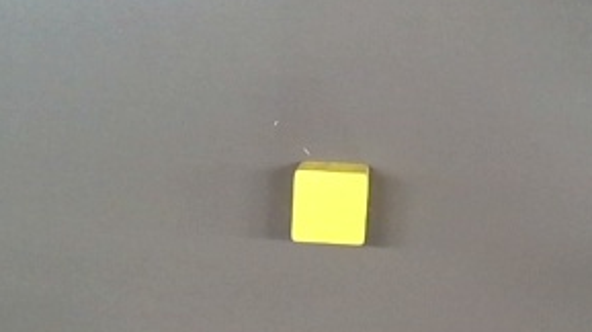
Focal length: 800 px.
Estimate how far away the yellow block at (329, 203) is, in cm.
54.0
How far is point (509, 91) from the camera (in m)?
0.56
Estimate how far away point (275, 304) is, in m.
0.60
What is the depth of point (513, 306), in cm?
59.7
